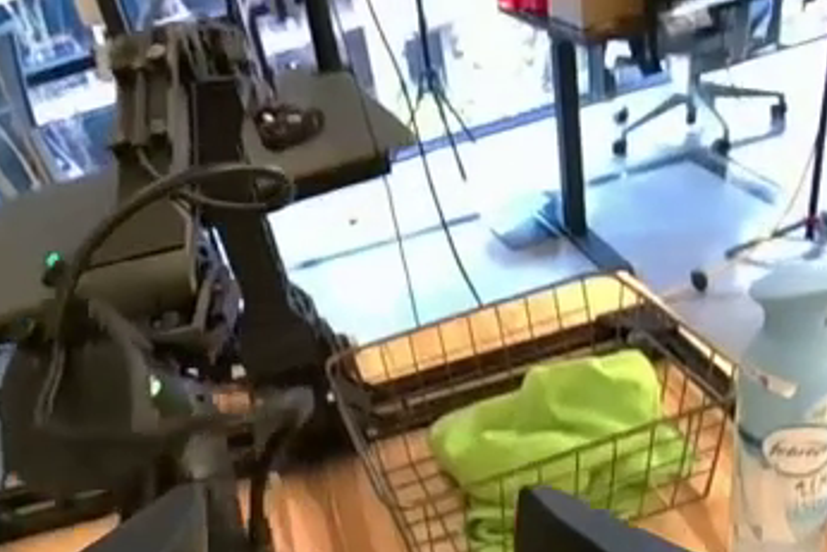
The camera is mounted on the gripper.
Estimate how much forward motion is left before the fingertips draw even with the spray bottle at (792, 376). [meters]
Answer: Estimated 0.326 meters.
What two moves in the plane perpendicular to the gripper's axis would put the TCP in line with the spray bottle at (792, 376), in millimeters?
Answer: The gripper should go 275 millimeters to the right and 97 millimeters down.
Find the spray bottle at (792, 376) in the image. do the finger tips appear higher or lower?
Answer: In the image, the finger tips appear lower than the spray bottle at (792, 376).
